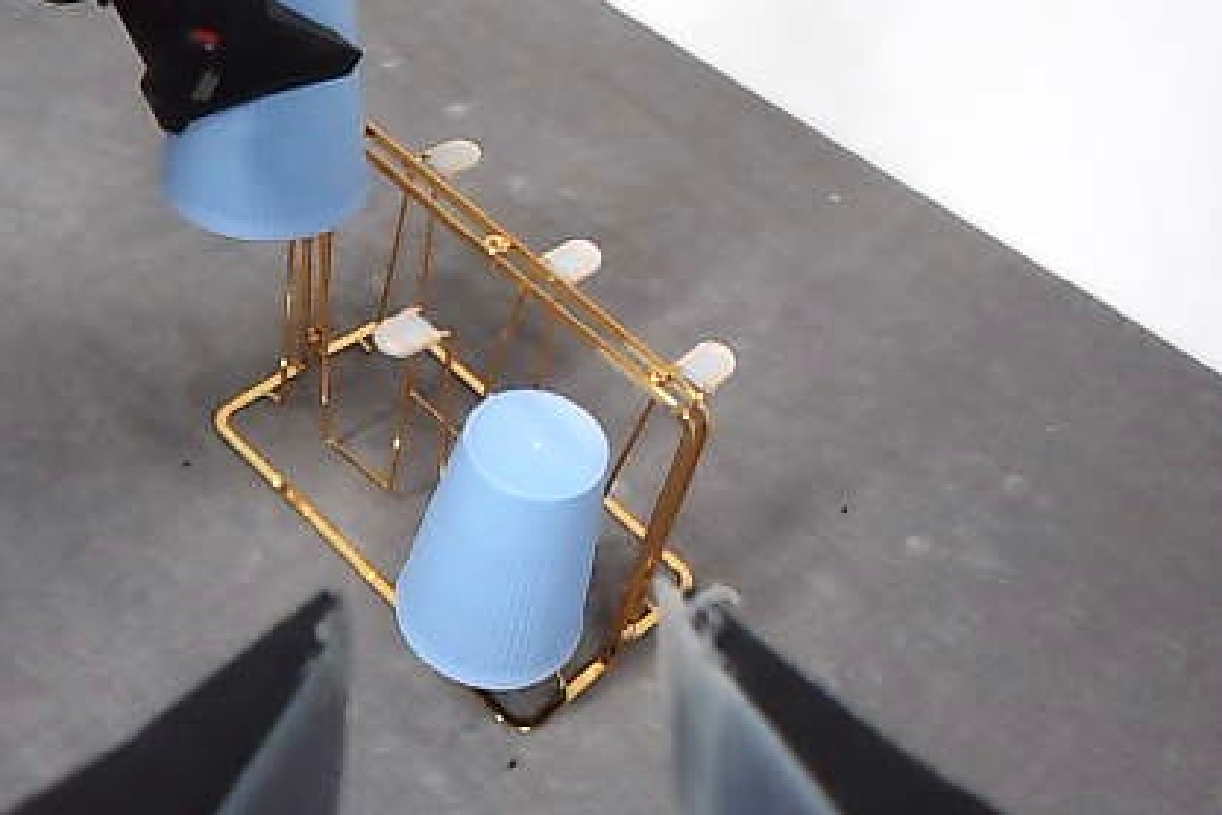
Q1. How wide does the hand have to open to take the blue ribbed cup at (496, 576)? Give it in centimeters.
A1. About 6.7 centimeters.

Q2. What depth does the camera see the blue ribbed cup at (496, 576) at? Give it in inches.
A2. Maybe 19.7 inches.

